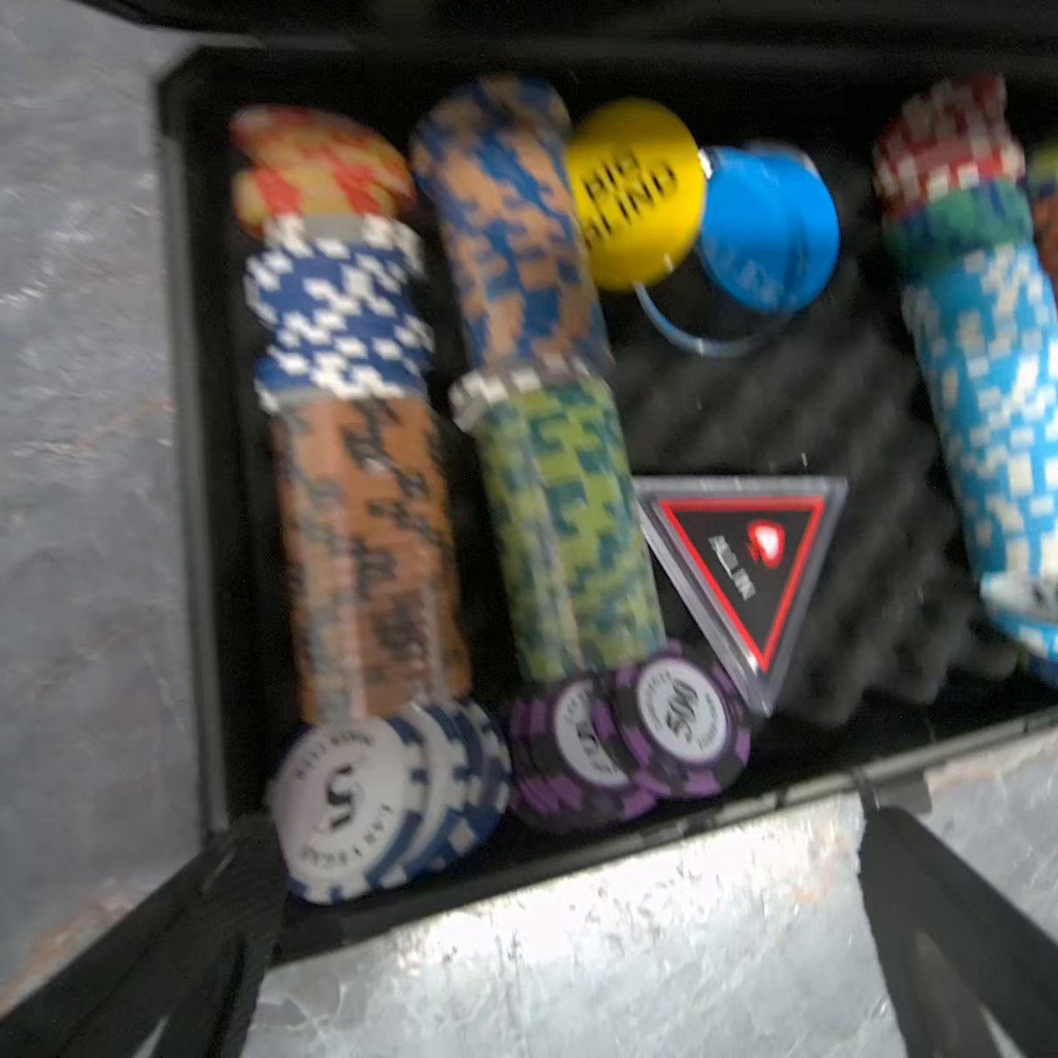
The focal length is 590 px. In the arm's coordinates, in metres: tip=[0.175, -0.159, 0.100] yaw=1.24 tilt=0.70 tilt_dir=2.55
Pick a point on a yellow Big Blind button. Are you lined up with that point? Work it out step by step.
Yellow Big Blind button: pixel (634, 160)
Going straight down, the gripper lands at: (524, 780)
Error right in the image ≈ 0.030 m
Error up in the image ≈ 0.163 m
Image right, in the arm's axes = (cos(yaw), sin(yaw)) = (cos(1.24), sin(1.24)) = (0.325, 0.946)
Image up, in the arm's axes = (-sin(yaw), cos(yaw)) = (-0.946, 0.325)
Move = error right × image right + error up × image up = 0.030 × (0.325, 0.946) + 0.163 × (-0.946, 0.325) = (-0.144, 0.081) m
New position = tip + move = (0.175, -0.159) + (-0.144, 0.081) = (0.031, -0.078) m
Distance to move = √((-0.144)² + 0.081²) = 0.165 m
Lined up (within 0.02 m)? 0.165 ≥ 0.02, so no
